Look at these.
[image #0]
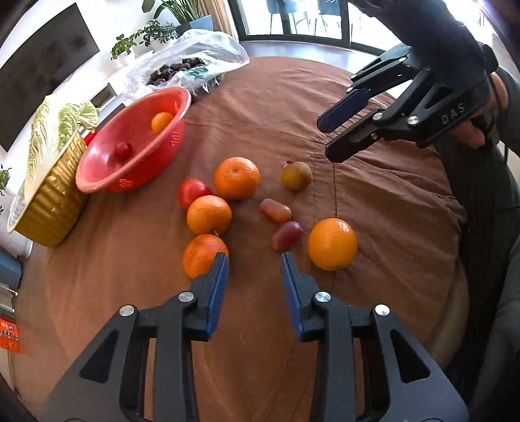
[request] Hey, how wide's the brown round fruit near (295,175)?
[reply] 2.7 centimeters
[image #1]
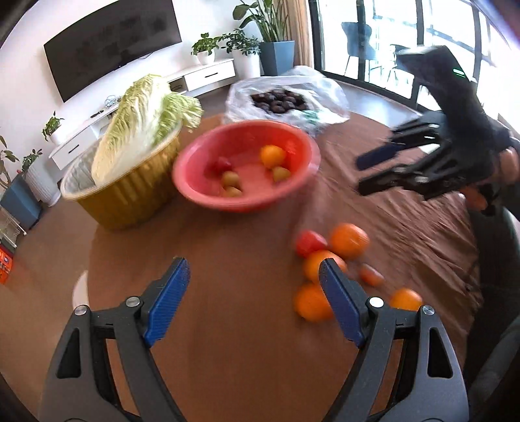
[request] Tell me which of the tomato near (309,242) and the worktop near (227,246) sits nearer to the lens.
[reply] the tomato
